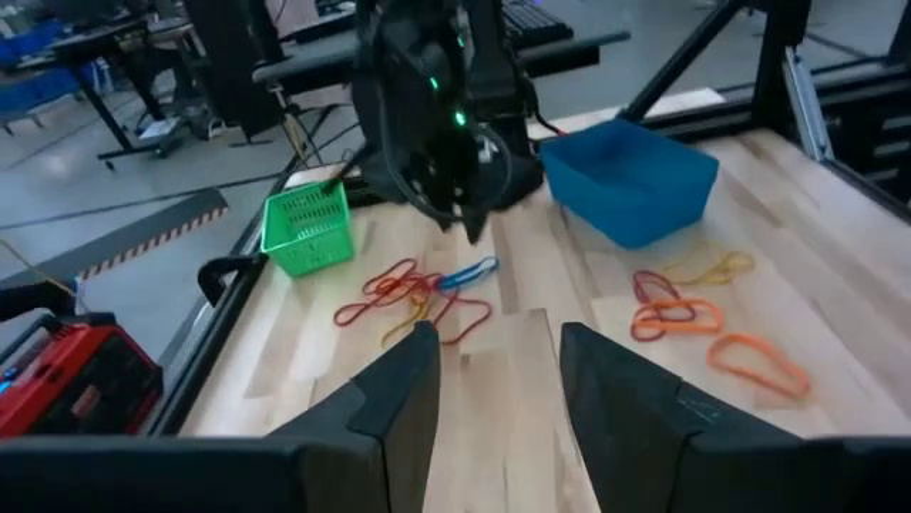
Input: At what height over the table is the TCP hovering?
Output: Roughly 249 millimetres
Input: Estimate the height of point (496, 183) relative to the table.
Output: Roughly 149 millimetres
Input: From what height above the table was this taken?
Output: Roughly 333 millimetres
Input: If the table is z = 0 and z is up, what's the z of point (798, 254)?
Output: Roughly 0 millimetres
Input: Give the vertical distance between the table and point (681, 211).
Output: Roughly 25 millimetres
